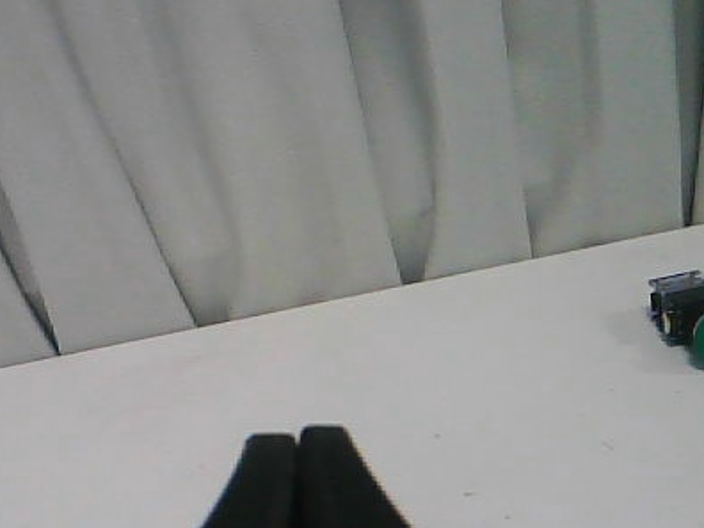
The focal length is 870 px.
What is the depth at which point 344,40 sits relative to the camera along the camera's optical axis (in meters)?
0.60

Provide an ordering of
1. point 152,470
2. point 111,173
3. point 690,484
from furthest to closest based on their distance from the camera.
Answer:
point 111,173 > point 152,470 > point 690,484

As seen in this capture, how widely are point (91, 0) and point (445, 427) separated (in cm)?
36.3

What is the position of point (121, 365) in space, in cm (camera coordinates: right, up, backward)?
(-17.8, -7.8, -66.6)

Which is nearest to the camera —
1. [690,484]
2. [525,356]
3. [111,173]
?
[690,484]

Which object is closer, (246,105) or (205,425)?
(205,425)

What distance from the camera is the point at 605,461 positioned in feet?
1.55

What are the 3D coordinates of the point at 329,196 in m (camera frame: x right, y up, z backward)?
(-0.017, 0.050, -0.650)

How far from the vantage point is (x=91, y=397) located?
62.8 cm

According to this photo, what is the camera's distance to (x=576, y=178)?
66.7 cm

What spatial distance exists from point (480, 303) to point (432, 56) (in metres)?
0.18

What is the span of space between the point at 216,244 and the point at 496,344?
226 mm

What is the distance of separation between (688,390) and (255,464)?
18.06 inches

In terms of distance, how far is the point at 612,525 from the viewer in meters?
0.43

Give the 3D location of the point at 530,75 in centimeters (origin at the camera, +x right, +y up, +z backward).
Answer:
(12.7, 13.4, -63.2)

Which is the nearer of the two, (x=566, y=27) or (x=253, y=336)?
(x=566, y=27)

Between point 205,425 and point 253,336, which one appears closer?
point 205,425

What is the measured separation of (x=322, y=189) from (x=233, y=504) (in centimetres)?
55.6

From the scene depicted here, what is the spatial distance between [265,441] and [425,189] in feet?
1.81

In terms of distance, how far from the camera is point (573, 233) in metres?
0.69

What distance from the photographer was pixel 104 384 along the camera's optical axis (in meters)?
0.64

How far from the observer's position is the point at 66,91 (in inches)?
23.59

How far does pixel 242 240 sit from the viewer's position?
0.66 meters
